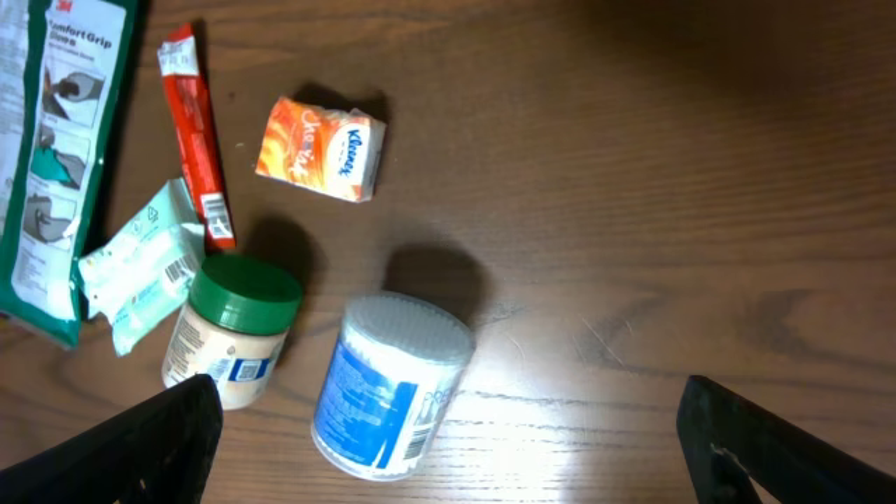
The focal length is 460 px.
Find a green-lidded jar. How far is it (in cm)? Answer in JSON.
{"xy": [241, 307], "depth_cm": 26.6}
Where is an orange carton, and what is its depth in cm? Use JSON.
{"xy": [322, 144], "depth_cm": 27.4}
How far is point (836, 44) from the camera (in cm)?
23.8
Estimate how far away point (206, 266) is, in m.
0.278
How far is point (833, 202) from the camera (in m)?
0.246
